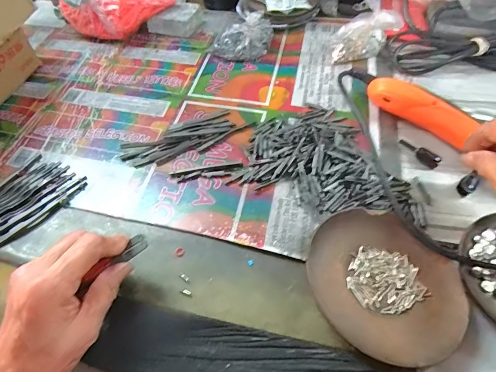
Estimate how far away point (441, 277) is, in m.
0.248
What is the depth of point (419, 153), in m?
0.342
